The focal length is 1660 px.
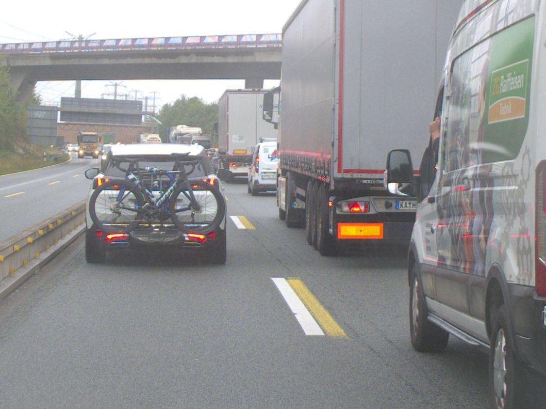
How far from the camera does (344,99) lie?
2076 centimetres

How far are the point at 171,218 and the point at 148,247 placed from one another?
18.9 inches

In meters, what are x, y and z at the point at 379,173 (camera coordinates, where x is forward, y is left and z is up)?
(20.65, -1.32, 0.39)

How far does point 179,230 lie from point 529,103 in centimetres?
1188

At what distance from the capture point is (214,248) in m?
20.0

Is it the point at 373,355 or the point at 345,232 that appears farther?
the point at 345,232

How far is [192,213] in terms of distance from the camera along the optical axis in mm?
20308

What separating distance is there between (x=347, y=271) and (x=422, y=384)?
31.7 ft

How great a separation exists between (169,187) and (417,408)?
1085 cm

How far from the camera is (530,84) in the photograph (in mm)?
8404

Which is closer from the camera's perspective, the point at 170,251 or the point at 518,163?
the point at 518,163

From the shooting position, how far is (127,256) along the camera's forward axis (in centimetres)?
1984

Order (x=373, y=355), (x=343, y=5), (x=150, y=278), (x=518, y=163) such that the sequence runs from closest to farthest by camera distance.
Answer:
(x=518, y=163) < (x=373, y=355) < (x=150, y=278) < (x=343, y=5)

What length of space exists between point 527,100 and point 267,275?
1176 centimetres

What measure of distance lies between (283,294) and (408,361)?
528 cm

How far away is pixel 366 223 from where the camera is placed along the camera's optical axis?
68.6 feet

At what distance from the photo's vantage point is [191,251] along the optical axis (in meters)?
21.0

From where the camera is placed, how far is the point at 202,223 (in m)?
20.6

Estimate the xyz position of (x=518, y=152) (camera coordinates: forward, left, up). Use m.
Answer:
(8.65, -1.27, 0.27)

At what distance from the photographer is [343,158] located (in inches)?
820

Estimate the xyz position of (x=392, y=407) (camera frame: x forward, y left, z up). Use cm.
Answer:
(989, -71, -119)

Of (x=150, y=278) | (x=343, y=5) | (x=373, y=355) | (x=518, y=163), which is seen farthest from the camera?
(x=343, y=5)

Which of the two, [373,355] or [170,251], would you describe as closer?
[373,355]
